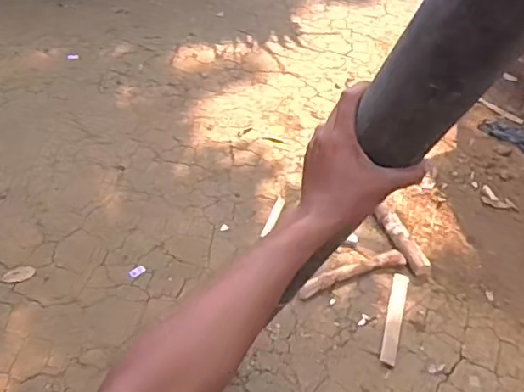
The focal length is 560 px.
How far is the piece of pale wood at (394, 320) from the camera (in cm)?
174.9
